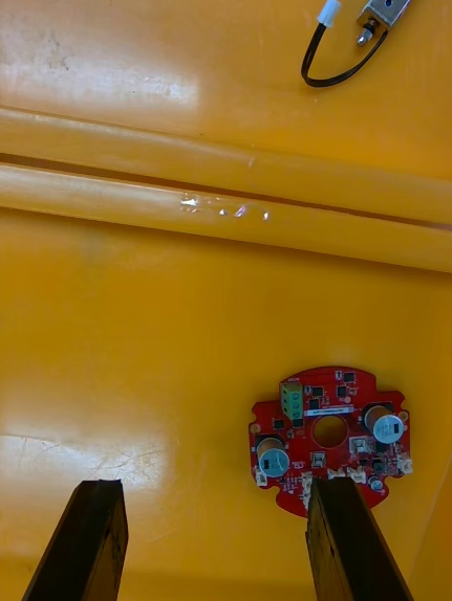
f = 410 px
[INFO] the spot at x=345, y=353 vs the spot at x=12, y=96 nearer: The spot at x=12, y=96.
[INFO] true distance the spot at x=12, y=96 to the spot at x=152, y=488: 8.9 inches.
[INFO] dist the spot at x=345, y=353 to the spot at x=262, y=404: 2.1 inches.
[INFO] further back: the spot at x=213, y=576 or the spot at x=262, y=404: The spot at x=213, y=576.
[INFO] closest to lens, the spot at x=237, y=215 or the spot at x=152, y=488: The spot at x=237, y=215.
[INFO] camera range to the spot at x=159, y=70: 7.5 inches.
